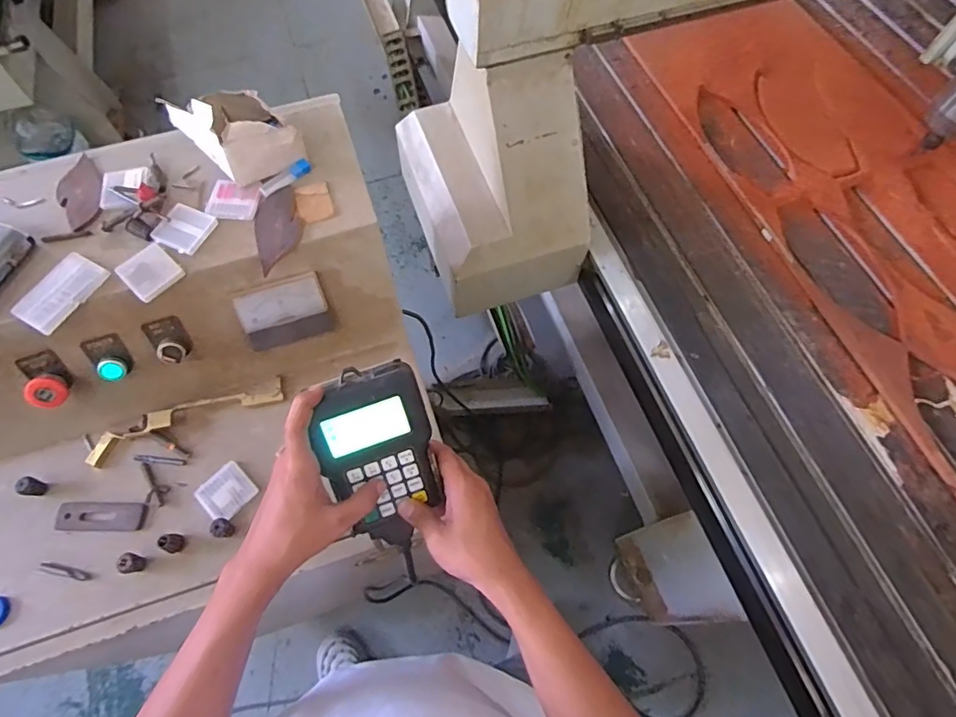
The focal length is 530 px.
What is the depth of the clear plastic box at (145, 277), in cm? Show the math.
Opposite edges: (128, 288), (171, 256)
Real size ≈ 5.9 cm
Apparent size = √((171 − 128)² + (288 − 256)²) = 54 px
Depth = focal length × real size ÷ apparent size = 530 × 5.9 ÷ 54 = 57.9 cm
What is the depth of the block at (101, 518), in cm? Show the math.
Opposite edges: (56, 517), (147, 516)
Real size ≈ 10.5 cm
Apparent size = √((147 − 56)² + (517 − 516)²) = 91 px
Depth = focal length × real size ÷ apparent size = 530 × 10.5 ÷ 91 = 61.2 cm
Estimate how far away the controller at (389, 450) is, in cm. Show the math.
Opposite edges: (355, 370), (393, 545)
Real size ≈ 16.6 cm
Apparent size = √((393 − 355)² + (545 − 370)²) = 179 px
Depth = focal length × real size ÷ apparent size = 530 × 16.6 ÷ 179 = 49.2 cm
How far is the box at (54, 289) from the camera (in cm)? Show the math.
Opposite edges: (27, 325), (93, 261)
Real size ≈ 9.9 cm
Apparent size = √((93 − 27)² + (325 − 261)²) = 92 px
Depth = focal length × real size ÷ apparent size = 530 × 9.9 ÷ 92 = 57.0 cm
